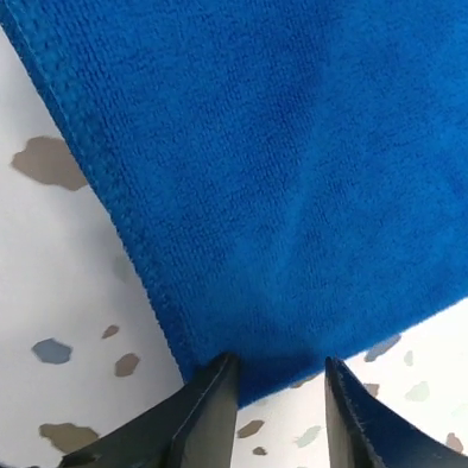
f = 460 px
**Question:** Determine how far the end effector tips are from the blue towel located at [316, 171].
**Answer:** Roughly 61mm.

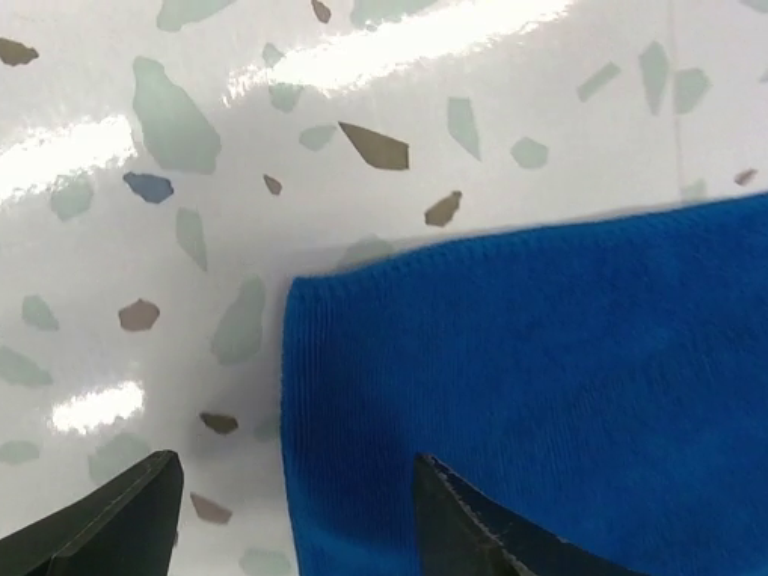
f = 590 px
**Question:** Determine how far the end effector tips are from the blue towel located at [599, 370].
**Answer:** Roughly 86mm.

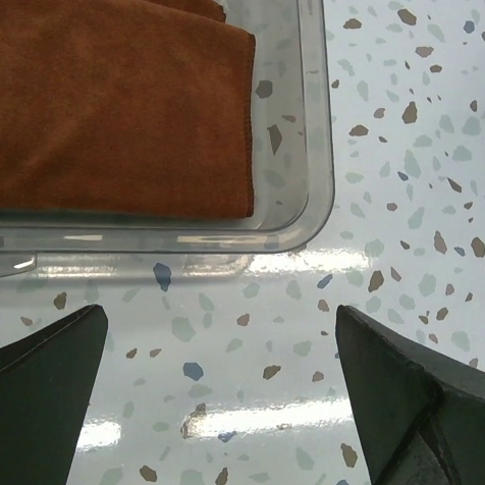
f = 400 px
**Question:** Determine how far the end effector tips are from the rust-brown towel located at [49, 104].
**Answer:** Roughly 198mm.

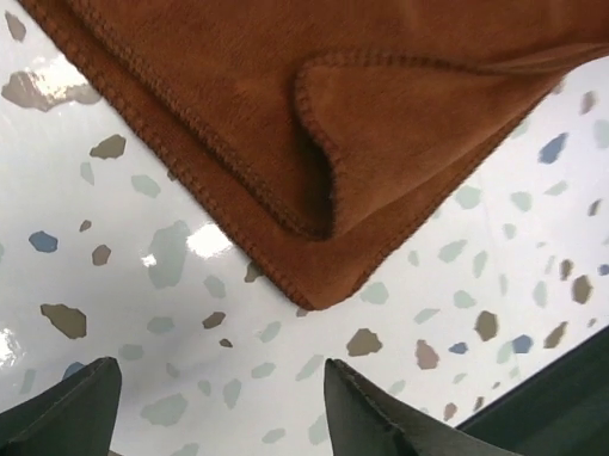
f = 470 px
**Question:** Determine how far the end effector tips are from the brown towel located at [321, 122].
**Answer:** Roughly 101mm.

